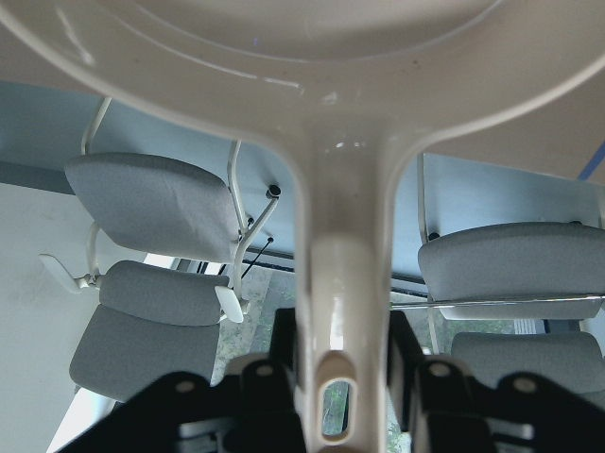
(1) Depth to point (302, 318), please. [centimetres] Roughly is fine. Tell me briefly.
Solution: Point (302, 318) lies at roughly 13 centimetres from the camera.
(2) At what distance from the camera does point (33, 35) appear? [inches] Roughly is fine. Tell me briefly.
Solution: The camera is separated from point (33, 35) by 4 inches.
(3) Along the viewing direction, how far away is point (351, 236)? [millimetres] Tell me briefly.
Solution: Point (351, 236) sits 131 millimetres from the camera.
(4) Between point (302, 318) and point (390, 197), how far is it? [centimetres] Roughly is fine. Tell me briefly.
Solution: distance from point (390, 197) to point (302, 318) is roughly 5 centimetres
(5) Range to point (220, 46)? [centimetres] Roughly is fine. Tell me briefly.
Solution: The camera is separated from point (220, 46) by 16 centimetres.
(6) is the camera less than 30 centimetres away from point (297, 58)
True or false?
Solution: True.
